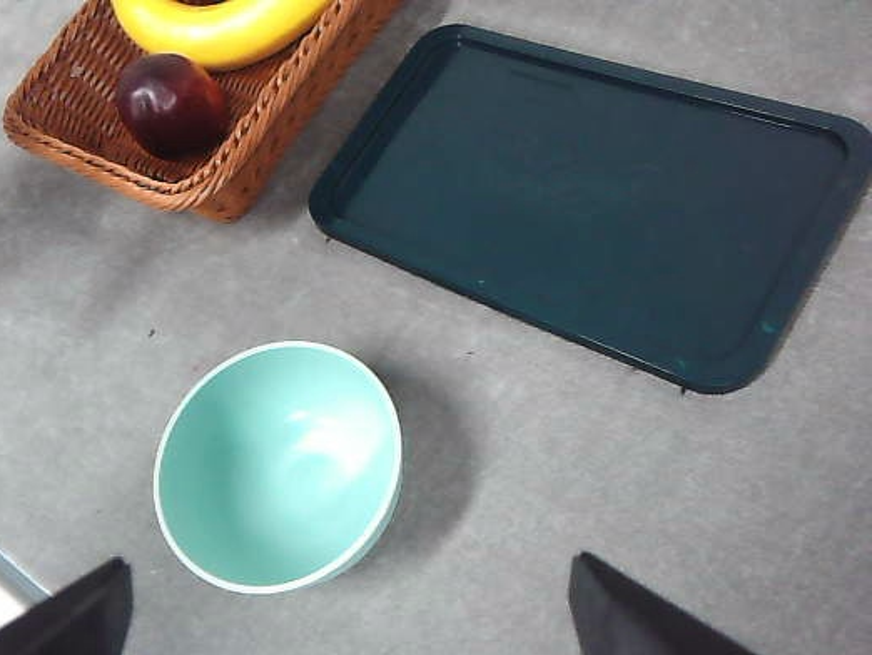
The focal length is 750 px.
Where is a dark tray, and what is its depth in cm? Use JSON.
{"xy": [588, 199], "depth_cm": 40.5}
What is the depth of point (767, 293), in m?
0.357
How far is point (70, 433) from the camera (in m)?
0.449
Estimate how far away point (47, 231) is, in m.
0.523
